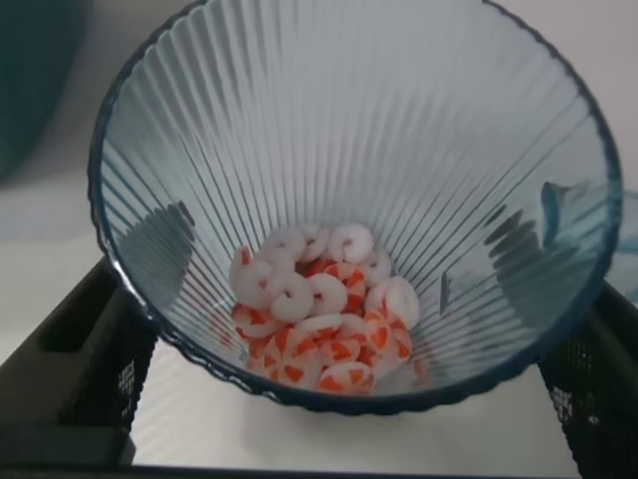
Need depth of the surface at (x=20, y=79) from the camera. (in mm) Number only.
148
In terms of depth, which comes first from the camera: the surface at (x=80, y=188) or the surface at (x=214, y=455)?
surface at (x=214, y=455)
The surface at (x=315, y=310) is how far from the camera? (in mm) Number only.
136
